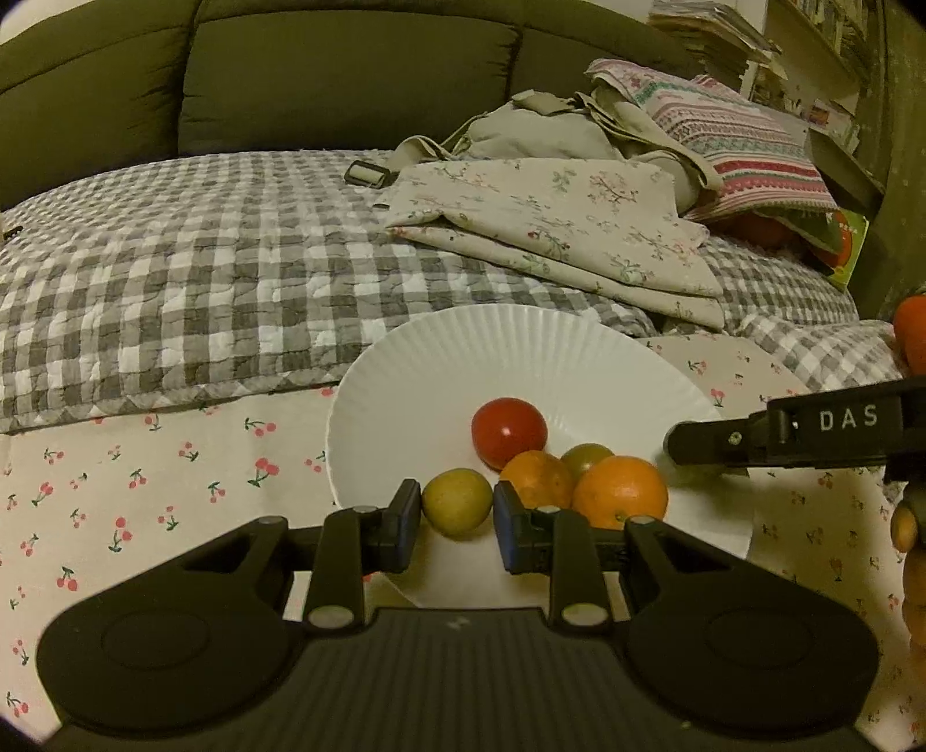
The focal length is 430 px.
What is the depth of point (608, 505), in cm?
16.1
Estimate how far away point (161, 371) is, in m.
0.205
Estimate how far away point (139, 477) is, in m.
0.176
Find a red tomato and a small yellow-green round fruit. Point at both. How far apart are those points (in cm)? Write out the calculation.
Red tomato: at (509, 431), depth: about 20.2 cm
Small yellow-green round fruit: at (457, 508), depth: about 14.8 cm
Gap across the image: about 3.3 cm
Depth gap = 20.2 - 14.8 = 5.4 cm
Distance = sqrt(gap across the image^2 + depth gap^2) = sqrt(3.3^2 + 5.4^2) = 6.3 cm
